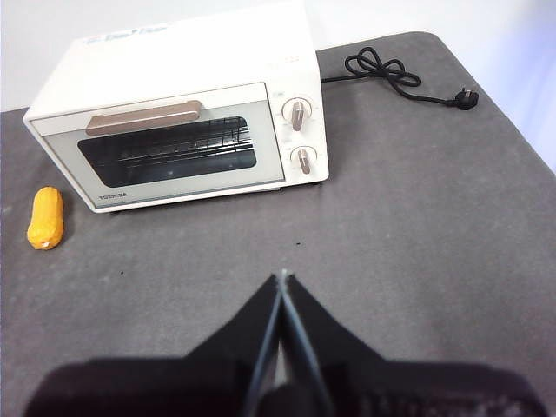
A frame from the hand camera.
* **the oven at 174,43 depth from viewpoint:** 0.539 metres
* **true width of the oven at 174,43:** 0.357 metres
